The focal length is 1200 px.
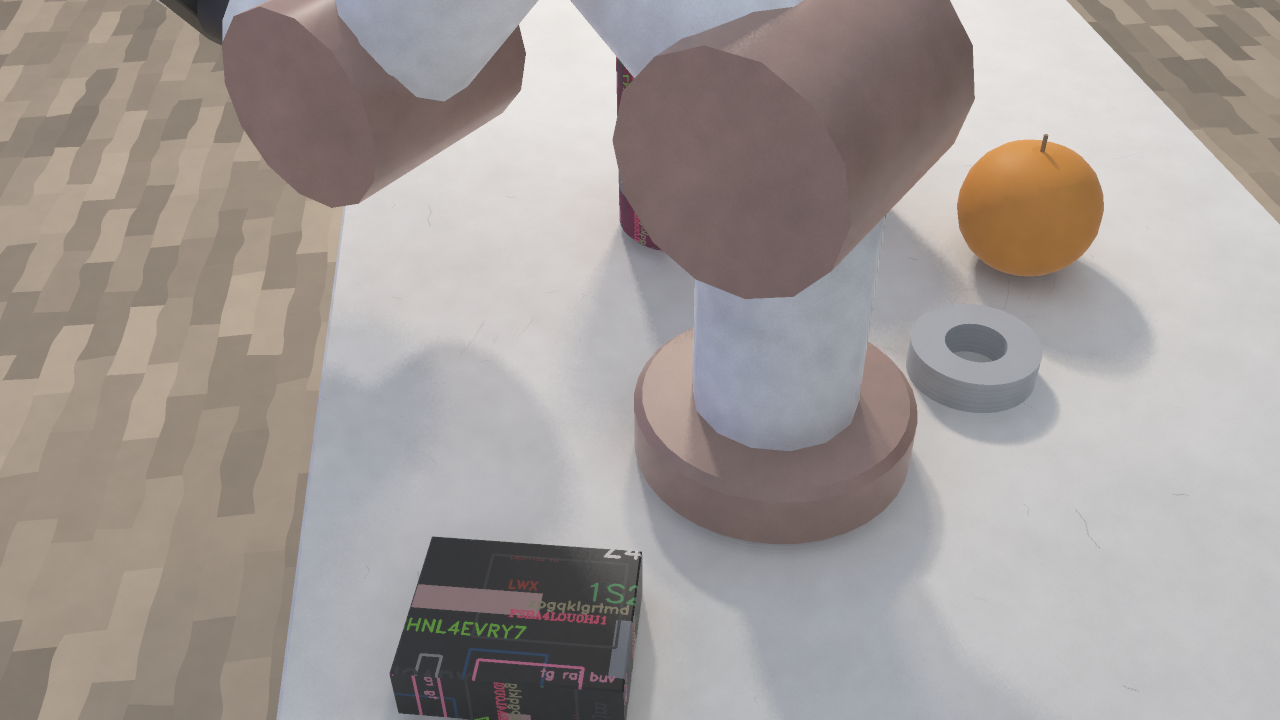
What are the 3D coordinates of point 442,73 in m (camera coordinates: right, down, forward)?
(-0.091, -0.132, 0.556)

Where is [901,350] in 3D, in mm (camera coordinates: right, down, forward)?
(141, -5, 652)

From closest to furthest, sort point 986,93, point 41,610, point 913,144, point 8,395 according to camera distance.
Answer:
point 913,144 < point 986,93 < point 41,610 < point 8,395

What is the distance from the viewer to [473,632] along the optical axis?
475 millimetres

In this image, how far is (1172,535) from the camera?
0.55 m

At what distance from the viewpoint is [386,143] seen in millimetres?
563

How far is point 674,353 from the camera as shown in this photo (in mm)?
596

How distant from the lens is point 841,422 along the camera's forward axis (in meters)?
0.55

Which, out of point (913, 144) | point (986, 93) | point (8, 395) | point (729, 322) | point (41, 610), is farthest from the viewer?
point (8, 395)

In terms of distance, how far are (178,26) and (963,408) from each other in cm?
235.8

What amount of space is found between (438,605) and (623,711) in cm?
8.6

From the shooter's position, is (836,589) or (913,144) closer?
(913,144)

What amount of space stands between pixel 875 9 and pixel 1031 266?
0.27 metres

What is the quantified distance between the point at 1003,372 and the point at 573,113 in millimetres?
387

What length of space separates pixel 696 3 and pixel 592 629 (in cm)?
24.2

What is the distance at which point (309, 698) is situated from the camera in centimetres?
48.5

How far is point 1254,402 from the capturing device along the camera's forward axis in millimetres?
617

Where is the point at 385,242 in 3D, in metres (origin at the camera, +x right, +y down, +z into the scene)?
(-0.155, -0.072, 0.735)

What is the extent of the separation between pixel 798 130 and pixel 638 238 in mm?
312

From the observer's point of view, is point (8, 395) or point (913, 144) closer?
point (913, 144)

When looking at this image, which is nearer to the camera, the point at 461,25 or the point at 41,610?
the point at 461,25

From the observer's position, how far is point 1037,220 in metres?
0.65

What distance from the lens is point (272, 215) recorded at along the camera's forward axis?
1979mm
